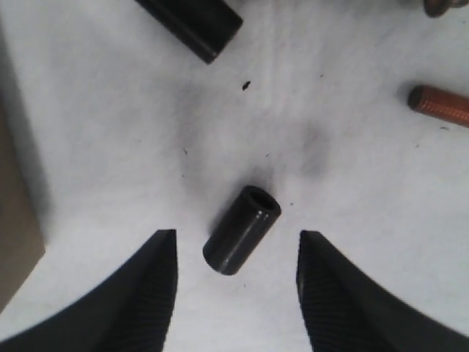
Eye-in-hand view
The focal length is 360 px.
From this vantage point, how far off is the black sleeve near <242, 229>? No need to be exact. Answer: About 14 centimetres
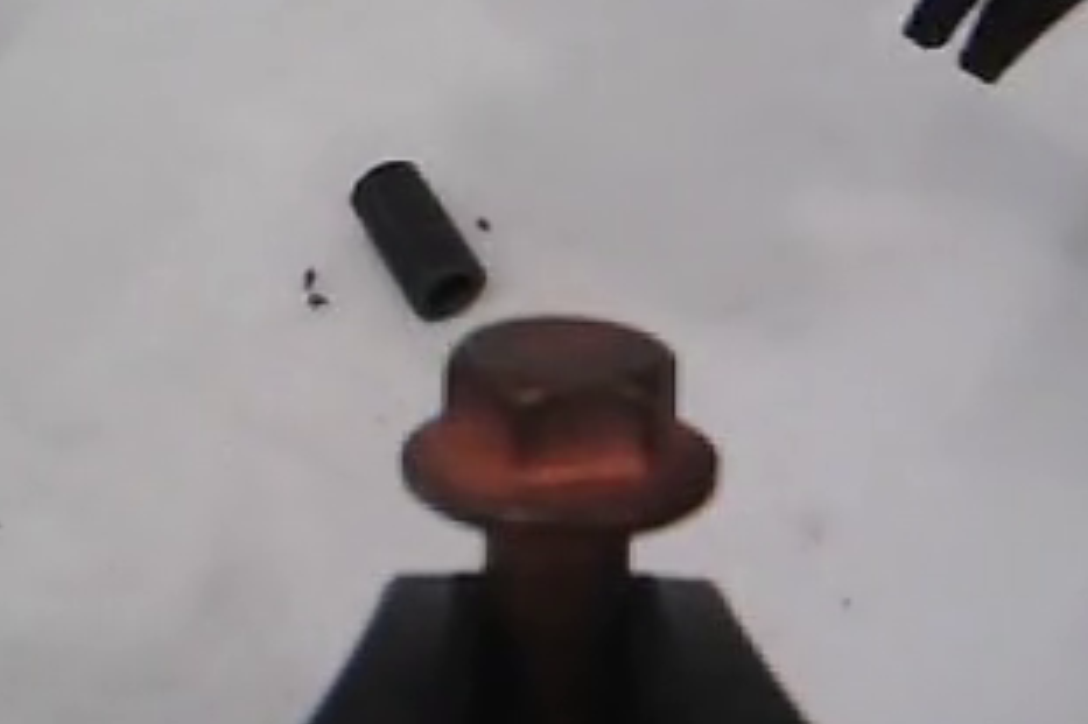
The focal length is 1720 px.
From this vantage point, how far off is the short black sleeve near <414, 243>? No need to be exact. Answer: About 36 centimetres
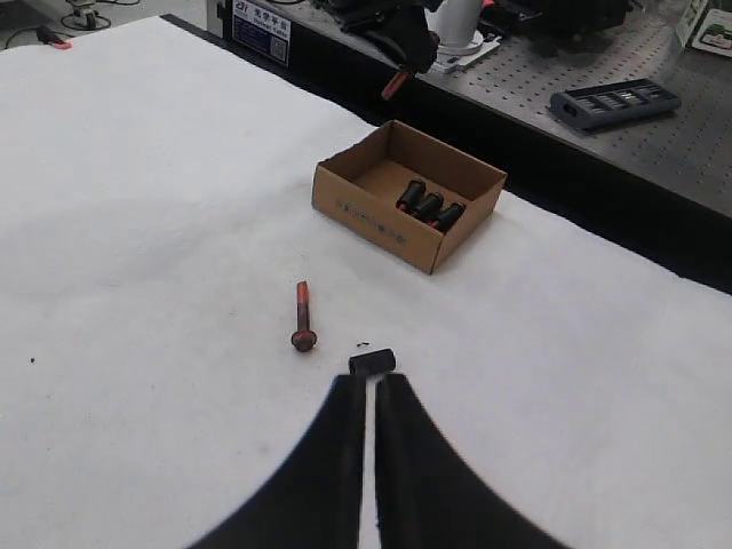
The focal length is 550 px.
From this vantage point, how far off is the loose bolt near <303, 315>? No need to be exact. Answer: About 47 centimetres
